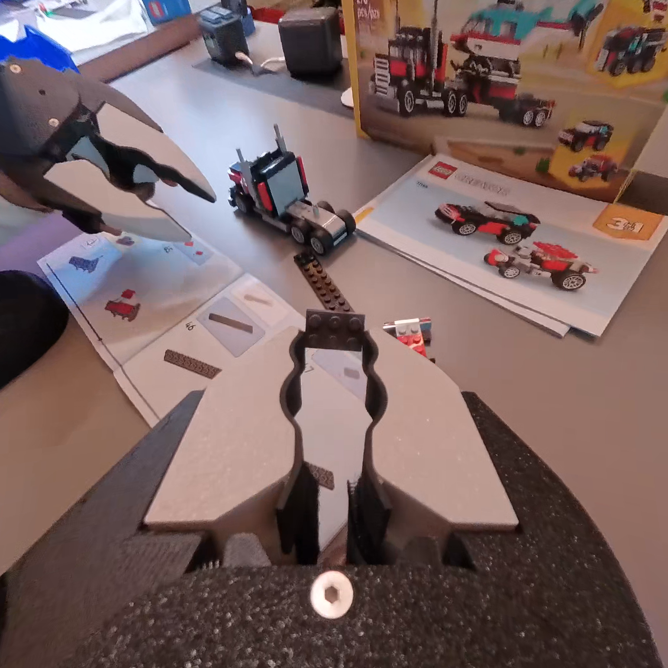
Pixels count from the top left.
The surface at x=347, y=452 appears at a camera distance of 20 centimeters.
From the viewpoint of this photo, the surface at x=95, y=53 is 63 centimeters away.
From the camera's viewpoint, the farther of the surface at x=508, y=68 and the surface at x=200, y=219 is the surface at x=200, y=219.
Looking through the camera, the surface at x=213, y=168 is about 41 centimeters away.
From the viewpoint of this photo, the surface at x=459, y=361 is 22 centimeters away.
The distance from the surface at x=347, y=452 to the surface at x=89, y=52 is 82 centimeters.
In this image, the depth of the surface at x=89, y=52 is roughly 64 centimeters.
